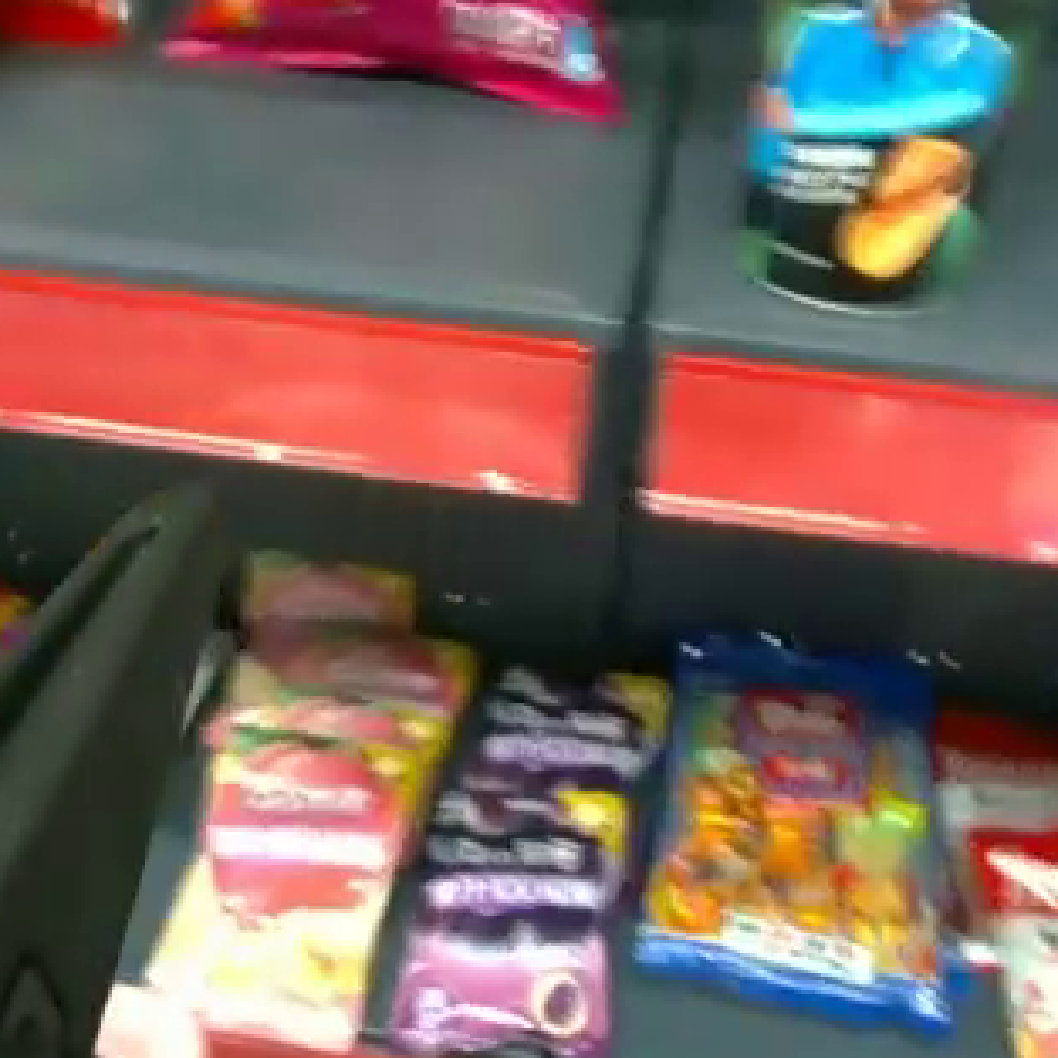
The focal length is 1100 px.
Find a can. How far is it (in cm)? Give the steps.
Location: (897, 18)
Opposite edges: (754, 110), (996, 131)
Apparent size = √((996 - 754)² + (131 - 110)²) = 243 px
True size ≈ 5.8 cm
Depth = focal length × true size / apparent size = 1100 × 5.8 / 243 = 26.3 cm
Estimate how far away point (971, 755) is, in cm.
68.2
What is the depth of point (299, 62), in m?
0.401
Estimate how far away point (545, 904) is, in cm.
58.4
